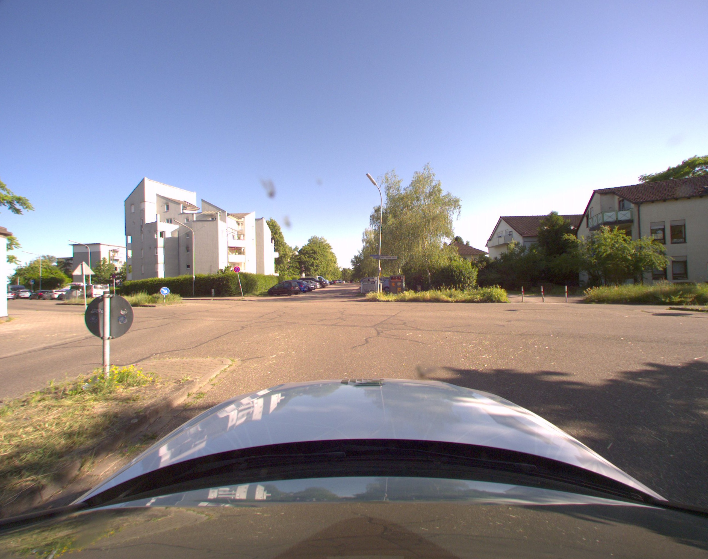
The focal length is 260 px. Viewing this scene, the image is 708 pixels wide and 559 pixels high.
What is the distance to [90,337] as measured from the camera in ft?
28.2

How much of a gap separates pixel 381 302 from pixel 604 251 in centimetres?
1659

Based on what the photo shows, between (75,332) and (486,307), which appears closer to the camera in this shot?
(75,332)

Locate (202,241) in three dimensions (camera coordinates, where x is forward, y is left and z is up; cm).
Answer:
(4397, 2594, 594)

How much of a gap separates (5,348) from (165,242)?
147 feet

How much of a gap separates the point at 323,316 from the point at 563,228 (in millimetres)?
34336

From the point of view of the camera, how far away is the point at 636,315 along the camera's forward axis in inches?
358

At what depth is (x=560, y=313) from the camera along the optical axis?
10226 millimetres

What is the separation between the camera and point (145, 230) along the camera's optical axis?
4507 centimetres

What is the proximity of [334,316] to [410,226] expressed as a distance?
15.0m

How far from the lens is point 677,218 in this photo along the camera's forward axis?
2058 centimetres

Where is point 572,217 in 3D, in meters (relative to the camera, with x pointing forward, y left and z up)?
(40.39, -32.52, 9.10)

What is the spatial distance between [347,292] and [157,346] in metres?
22.0

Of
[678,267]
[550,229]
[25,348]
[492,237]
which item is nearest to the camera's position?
[25,348]

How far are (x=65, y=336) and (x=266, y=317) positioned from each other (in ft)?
21.2

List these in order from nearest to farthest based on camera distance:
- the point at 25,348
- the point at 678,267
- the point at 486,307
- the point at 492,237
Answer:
the point at 25,348 < the point at 486,307 < the point at 678,267 < the point at 492,237

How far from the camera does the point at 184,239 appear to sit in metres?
46.7

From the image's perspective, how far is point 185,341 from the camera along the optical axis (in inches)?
285

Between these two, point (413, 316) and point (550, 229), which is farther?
point (550, 229)

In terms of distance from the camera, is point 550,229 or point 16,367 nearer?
point 16,367

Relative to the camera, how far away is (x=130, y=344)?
7.25 meters

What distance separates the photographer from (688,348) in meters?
5.27

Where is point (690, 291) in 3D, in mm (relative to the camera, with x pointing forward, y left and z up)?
(13295, -16648, -669)
